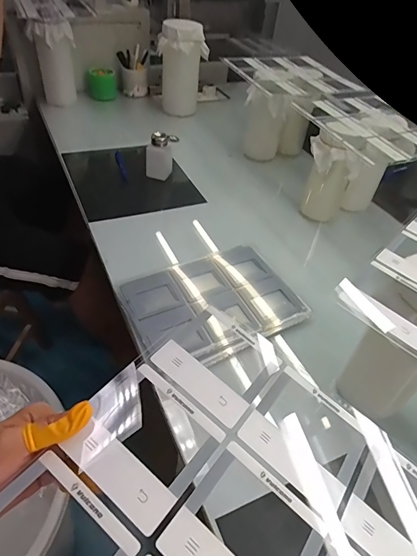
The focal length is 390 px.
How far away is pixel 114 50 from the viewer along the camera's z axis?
137.8 centimetres

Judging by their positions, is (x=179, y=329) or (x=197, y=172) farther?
(x=197, y=172)

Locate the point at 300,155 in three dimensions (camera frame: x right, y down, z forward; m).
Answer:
(0.287, -0.383, 1.200)

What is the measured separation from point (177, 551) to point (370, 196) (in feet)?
2.976

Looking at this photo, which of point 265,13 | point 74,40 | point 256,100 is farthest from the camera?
point 265,13

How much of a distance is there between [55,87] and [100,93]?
6.28 inches

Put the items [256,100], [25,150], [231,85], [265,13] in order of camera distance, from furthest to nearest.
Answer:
1. [265,13]
2. [231,85]
3. [25,150]
4. [256,100]

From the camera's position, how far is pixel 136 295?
0.678 m

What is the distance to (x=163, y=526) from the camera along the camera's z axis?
24.5cm

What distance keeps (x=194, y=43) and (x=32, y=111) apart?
0.673 meters

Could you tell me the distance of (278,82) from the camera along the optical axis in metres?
0.966

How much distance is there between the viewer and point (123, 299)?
67.4cm

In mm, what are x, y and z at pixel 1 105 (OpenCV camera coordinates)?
(-793, -662, 1472)

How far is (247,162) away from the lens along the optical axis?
3.844 ft

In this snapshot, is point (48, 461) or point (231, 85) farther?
point (231, 85)

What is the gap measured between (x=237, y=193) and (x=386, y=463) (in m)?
0.831

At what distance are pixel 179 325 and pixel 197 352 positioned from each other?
0.194ft

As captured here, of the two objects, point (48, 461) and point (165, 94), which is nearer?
point (48, 461)

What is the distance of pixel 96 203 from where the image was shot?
1.069 m

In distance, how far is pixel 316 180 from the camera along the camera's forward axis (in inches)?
35.64

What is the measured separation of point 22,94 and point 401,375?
1.658 m

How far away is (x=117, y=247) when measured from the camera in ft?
3.007

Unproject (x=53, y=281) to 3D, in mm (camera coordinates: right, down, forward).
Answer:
(-366, 7, 907)
